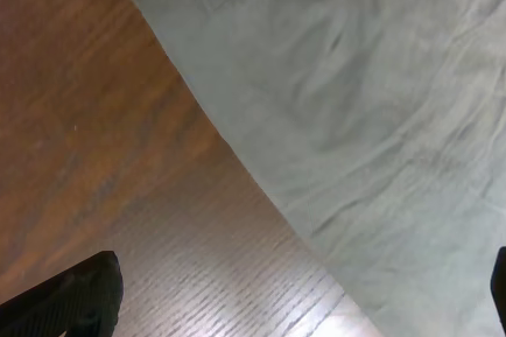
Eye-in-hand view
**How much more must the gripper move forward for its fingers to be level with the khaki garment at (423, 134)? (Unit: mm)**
176mm forward.

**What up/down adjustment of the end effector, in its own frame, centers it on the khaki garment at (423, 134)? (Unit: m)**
It's 0.035m down in the gripper's frame.

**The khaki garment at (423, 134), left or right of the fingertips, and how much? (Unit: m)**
Probably 0.085m to the right.

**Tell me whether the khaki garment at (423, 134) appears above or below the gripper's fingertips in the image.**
The khaki garment at (423, 134) appears above the gripper's fingertips in the image.

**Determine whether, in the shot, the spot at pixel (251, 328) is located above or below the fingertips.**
In the shot, the spot at pixel (251, 328) is below the fingertips.

